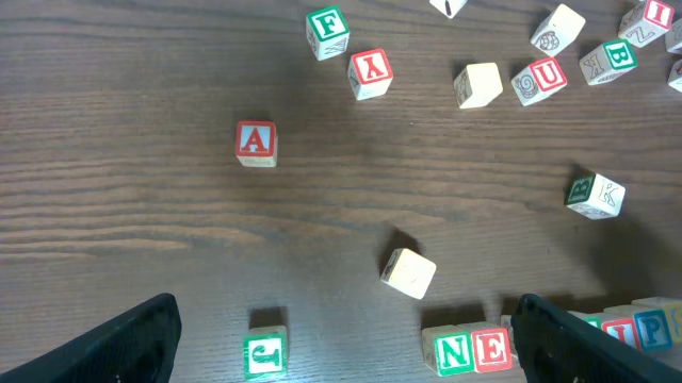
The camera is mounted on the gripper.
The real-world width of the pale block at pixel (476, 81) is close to 40 millimeters.
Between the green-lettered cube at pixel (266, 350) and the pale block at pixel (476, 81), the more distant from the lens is the pale block.
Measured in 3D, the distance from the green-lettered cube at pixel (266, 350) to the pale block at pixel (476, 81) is 282 millimeters.
